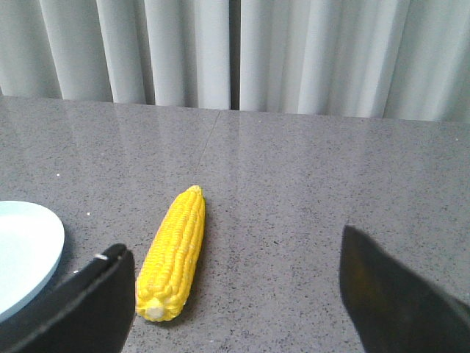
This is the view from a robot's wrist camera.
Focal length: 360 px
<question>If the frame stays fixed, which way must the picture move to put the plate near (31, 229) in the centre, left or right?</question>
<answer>right</answer>
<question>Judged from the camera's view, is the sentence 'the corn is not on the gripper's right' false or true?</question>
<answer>true</answer>
